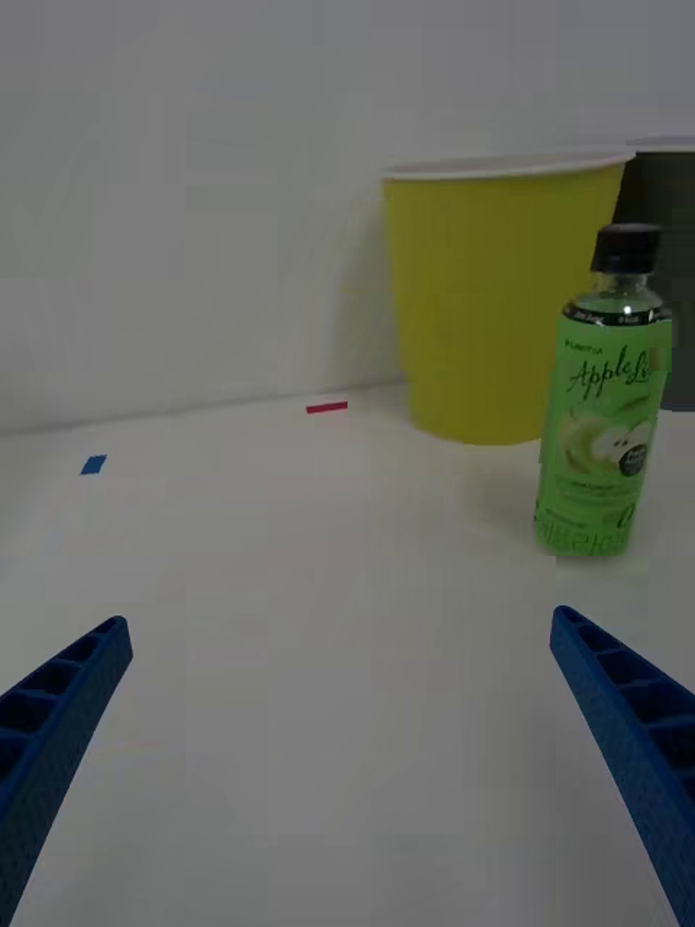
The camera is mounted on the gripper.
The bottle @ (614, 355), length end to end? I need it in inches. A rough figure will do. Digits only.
8

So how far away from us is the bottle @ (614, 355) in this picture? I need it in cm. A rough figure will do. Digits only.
30

